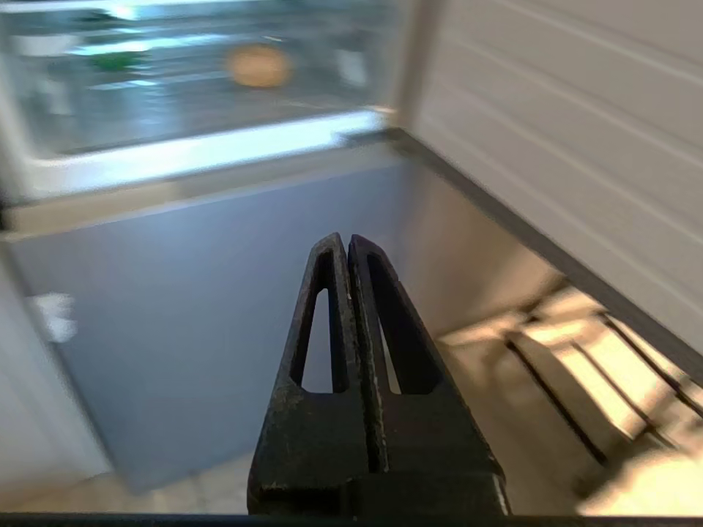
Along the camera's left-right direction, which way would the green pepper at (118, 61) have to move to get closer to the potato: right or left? right
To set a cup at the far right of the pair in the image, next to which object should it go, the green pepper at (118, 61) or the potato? the potato
